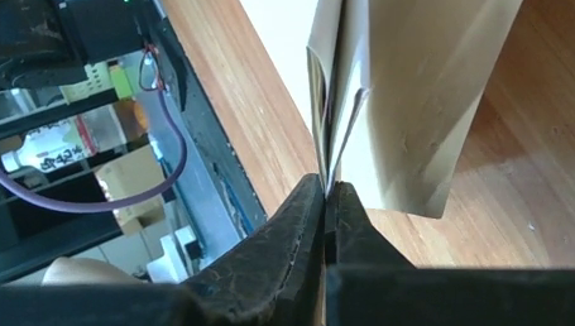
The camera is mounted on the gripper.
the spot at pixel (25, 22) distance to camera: 46.8 centimeters
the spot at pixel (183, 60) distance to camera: 46.9 centimeters
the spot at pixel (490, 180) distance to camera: 13.8 centimeters
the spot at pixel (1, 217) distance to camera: 433.1 centimeters
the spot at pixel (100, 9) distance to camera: 49.8 centimeters
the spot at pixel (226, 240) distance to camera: 62.6 centimeters
